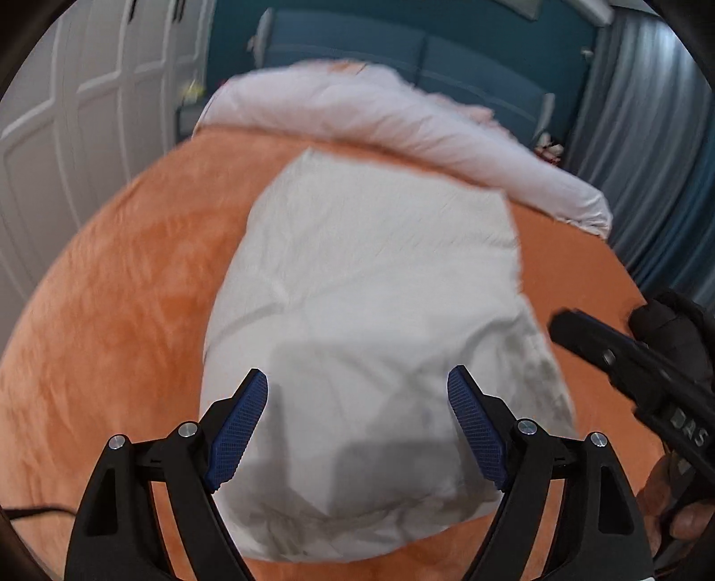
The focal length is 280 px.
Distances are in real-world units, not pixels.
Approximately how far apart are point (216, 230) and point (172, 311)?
0.520ft

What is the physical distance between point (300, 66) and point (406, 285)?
1.558 metres

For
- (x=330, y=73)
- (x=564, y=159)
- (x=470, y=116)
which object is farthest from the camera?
(x=564, y=159)

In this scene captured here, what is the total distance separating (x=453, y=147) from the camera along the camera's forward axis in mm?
709

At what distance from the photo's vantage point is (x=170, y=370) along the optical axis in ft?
0.719

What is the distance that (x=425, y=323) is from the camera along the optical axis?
0.147 meters

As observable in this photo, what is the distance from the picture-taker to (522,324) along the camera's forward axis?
0.593 ft

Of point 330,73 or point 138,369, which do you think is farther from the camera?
point 330,73

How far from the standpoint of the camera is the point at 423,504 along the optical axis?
9.8cm

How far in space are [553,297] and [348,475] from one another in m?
0.530

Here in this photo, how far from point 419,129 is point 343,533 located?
0.874m

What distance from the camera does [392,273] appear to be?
0.170 metres

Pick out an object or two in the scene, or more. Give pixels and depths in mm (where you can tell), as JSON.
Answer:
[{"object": "cream quilted jacket", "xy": [370, 286], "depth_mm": 162}, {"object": "rolled white duvet", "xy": [402, 120], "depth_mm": 683}, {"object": "orange bedspread", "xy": [111, 291]}]

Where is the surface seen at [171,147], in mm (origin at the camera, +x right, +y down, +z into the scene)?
(-1170, -950, 1230)

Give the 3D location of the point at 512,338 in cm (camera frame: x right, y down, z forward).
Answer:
(10.7, 2.6, 17.3)

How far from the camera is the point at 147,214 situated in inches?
14.15

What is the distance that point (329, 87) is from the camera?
25.80 inches

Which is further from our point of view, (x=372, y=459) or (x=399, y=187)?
(x=399, y=187)
